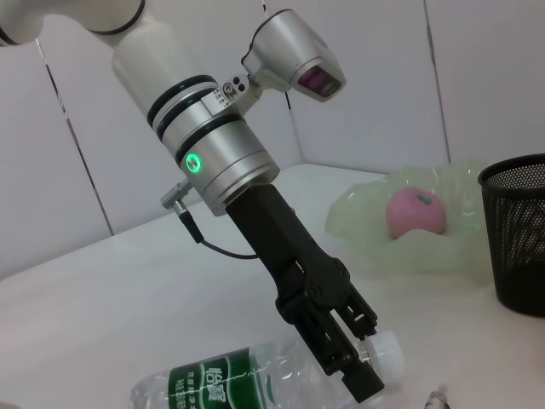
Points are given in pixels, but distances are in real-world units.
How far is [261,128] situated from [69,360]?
2.034 feet

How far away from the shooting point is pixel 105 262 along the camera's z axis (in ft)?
2.569

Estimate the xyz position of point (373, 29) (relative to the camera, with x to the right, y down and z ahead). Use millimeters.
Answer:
(136, -253, 744)

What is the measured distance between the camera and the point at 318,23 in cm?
85.5

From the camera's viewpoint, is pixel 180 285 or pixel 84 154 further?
pixel 84 154

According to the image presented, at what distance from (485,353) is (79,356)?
1.242 feet

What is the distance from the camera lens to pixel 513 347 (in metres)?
0.365

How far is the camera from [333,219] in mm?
578

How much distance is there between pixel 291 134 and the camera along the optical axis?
1056 mm

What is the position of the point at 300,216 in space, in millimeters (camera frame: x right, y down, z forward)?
(32, 16, 755)

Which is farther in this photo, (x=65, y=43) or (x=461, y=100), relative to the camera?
(x=65, y=43)

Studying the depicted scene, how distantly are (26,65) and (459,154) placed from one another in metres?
0.672

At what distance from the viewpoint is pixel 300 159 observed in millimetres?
1079

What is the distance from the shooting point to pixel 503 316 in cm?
40.3

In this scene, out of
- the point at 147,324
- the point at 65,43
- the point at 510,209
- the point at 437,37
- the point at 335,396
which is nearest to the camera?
the point at 335,396

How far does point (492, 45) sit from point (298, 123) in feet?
1.627

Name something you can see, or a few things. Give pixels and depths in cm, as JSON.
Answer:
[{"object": "green fruit plate", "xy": [367, 231], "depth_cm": 58.5}, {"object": "peach", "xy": [416, 213], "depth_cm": 54.6}]

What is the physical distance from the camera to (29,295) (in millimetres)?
728
